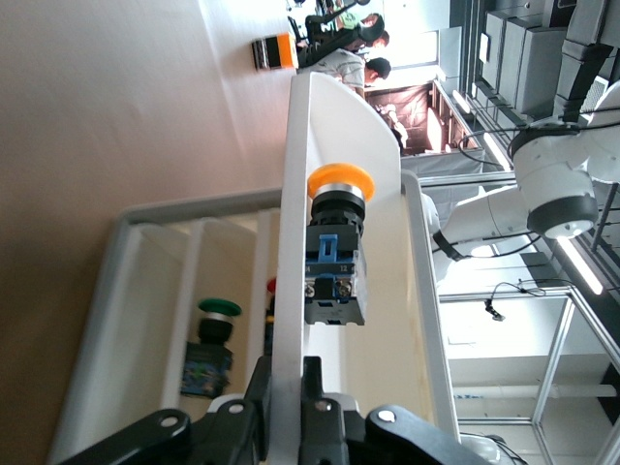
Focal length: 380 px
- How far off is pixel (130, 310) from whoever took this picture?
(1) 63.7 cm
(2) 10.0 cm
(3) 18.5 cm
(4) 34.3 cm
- (4)
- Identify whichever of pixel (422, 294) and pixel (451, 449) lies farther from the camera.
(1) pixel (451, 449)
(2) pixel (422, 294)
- (2)
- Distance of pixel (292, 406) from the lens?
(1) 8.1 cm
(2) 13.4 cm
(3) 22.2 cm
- (2)
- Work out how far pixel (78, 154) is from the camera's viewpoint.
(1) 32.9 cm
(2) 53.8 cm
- (1)
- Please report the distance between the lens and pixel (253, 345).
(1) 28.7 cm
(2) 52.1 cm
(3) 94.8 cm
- (1)
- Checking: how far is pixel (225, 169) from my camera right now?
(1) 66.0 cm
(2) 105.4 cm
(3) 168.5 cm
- (1)
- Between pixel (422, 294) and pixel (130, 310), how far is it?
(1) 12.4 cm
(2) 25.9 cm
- (2)
